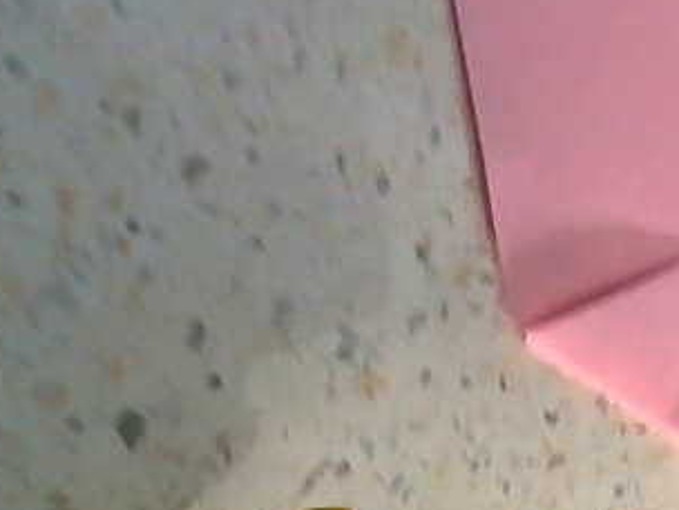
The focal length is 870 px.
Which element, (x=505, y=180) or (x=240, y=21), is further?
(x=505, y=180)

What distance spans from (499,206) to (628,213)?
2.7 centimetres

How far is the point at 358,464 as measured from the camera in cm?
11.4

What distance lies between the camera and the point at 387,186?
110 mm

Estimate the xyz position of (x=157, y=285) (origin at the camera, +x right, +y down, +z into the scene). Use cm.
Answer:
(-1.9, 0.3, 9.7)

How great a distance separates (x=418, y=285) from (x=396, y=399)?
15 mm

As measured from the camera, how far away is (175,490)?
0.102 meters

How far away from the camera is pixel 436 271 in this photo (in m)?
0.116

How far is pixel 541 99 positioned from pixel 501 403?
0.044 m

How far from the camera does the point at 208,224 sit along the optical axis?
0.099 metres

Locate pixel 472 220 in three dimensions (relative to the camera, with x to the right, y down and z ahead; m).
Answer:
(0.018, -0.005, 0.117)

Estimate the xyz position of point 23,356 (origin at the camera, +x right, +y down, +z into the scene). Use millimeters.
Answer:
(-31, 10, 92)

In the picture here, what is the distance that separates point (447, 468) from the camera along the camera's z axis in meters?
0.122

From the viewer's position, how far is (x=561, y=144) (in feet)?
0.405

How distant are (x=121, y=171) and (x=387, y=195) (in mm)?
33

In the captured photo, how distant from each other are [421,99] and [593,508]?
7.5 centimetres

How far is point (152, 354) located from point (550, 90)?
6.5cm

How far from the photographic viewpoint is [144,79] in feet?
0.306

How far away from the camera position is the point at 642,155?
13.2 cm

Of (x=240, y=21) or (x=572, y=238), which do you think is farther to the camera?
(x=572, y=238)
